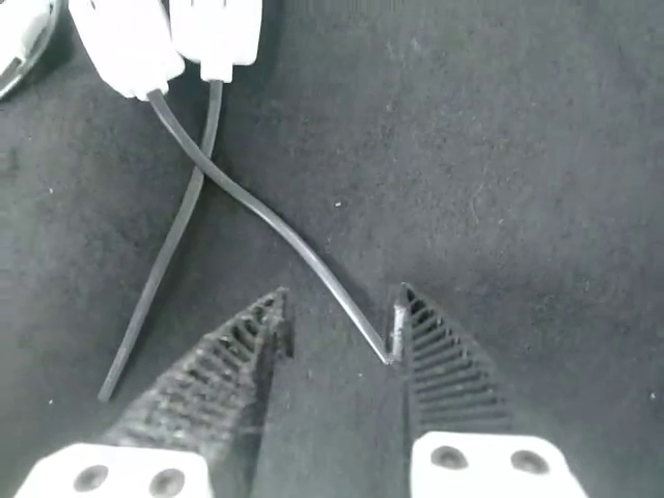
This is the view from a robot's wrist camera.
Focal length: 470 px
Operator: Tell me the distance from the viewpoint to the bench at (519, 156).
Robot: 172 millimeters
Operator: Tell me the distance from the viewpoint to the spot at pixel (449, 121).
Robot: 174 millimeters
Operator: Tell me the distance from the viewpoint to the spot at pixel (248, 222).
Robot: 179 millimeters
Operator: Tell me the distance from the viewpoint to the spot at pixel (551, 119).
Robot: 171 millimeters
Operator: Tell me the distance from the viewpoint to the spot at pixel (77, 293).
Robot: 183 millimeters
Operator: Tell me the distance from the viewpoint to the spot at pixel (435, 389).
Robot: 93 millimeters
